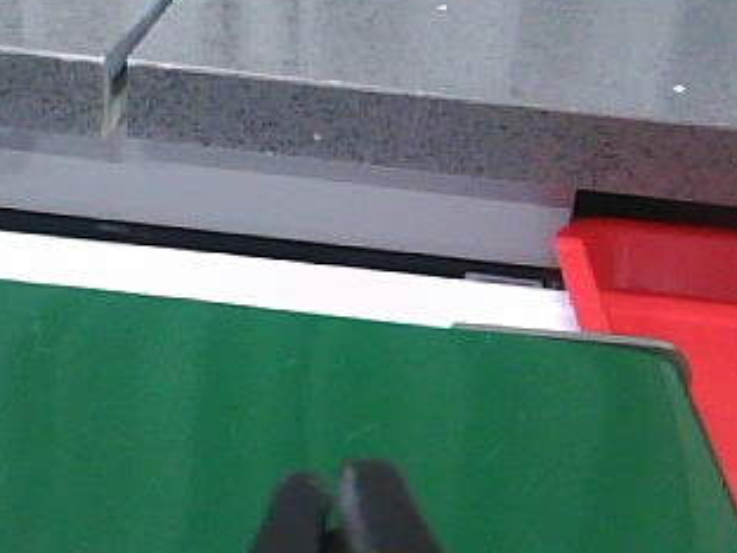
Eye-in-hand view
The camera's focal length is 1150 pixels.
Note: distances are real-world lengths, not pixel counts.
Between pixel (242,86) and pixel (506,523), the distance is eleven inches.
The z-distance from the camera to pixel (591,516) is twelve inches.
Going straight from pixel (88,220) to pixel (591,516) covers fourteen inches.
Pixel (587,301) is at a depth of nineteen inches.
